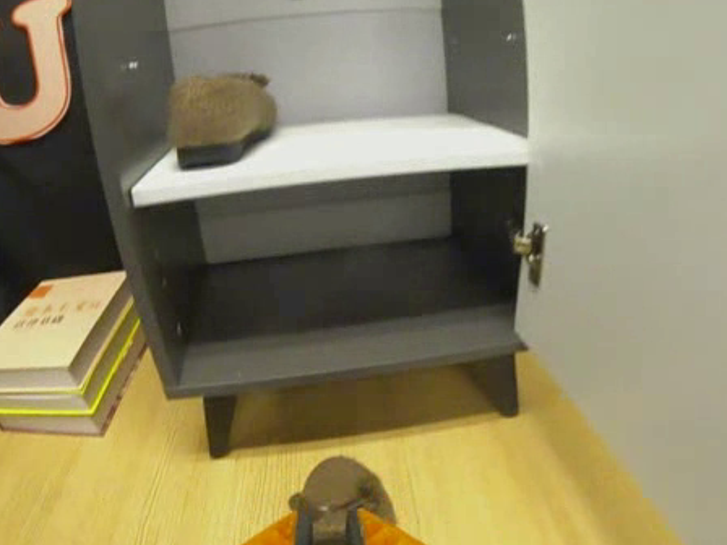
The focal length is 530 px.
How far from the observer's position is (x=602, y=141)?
0.307 meters

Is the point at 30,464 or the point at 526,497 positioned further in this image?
the point at 30,464

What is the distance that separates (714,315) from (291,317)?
0.391 m

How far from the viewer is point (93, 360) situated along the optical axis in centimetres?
52.9

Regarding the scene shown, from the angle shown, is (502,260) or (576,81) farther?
(502,260)

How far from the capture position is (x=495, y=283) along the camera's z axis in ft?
1.839

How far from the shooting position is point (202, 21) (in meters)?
0.552

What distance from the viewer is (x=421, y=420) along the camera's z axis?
51.8cm

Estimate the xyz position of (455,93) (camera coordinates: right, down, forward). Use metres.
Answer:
(0.116, -0.255, 0.620)

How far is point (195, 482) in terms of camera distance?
17.85 inches

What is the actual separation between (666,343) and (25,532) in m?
0.561

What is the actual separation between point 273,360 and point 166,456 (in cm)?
18.0

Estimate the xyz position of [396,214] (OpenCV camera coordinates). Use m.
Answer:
(0.044, -0.087, 0.693)

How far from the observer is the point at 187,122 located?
38.4 cm

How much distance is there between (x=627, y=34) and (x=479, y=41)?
283mm

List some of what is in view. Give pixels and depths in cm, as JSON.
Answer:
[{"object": "wooden floor", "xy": [30, 521], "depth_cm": 38.8}, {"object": "cabinet", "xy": [305, 99], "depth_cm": 61.9}]

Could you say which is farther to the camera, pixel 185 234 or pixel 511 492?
pixel 185 234

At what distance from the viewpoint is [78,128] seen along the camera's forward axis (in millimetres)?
733
